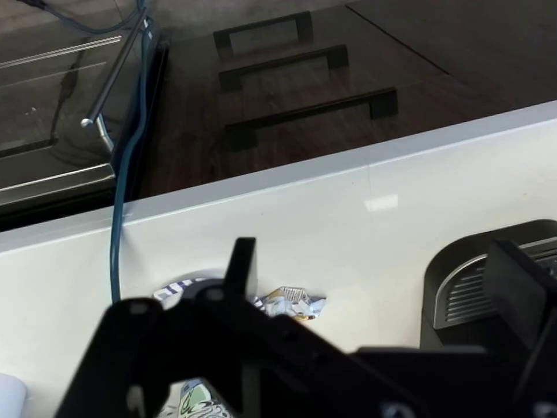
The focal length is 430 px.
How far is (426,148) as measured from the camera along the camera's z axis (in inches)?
17.29

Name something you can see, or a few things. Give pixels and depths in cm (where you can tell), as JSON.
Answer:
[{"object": "bowl", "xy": [174, 289]}, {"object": "packet", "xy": [294, 302], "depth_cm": 53.3}]

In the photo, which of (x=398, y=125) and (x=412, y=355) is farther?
(x=398, y=125)

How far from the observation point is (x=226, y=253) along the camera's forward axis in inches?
18.65

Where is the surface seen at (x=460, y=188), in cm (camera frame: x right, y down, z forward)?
(20.4, -2.2, 47.2)

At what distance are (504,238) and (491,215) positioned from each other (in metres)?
0.034

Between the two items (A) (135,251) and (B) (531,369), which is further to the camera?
(A) (135,251)

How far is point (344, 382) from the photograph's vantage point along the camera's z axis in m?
0.075

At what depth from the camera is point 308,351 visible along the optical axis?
8.7 cm

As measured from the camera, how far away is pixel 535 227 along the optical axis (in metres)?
0.513

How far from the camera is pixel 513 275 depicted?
13.7cm

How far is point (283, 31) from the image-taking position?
36.68 inches

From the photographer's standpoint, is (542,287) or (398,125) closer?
(542,287)

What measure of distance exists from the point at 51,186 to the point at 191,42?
612 mm

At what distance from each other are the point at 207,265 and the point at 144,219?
0.292 ft

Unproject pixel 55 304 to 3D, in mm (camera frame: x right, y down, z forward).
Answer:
(-248, 107, 482)

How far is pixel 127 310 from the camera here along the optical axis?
0.106m

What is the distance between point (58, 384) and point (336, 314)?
37.5cm
